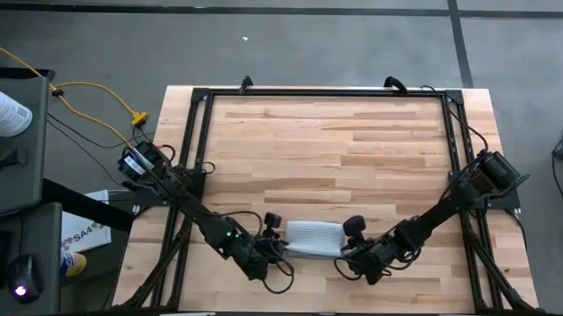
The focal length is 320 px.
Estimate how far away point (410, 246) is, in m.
0.759
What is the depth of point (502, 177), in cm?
66.4
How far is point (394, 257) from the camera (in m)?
0.774
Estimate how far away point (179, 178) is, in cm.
88.7
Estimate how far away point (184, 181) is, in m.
0.896
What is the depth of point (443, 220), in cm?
70.8
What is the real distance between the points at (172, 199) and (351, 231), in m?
0.461
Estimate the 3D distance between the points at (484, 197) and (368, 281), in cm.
40.0
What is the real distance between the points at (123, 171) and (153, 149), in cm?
7.1
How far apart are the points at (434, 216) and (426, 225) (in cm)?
3.2
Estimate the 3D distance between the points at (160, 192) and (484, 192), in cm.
82.1
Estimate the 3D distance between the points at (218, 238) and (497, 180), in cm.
63.9
